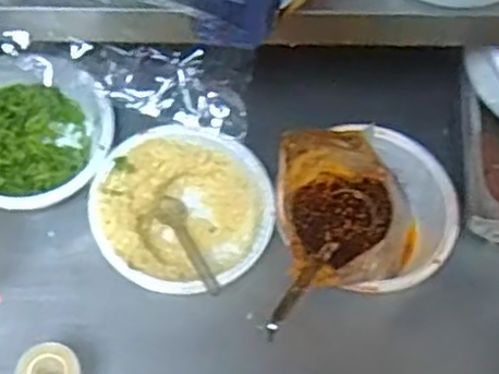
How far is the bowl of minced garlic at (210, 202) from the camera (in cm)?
73.9
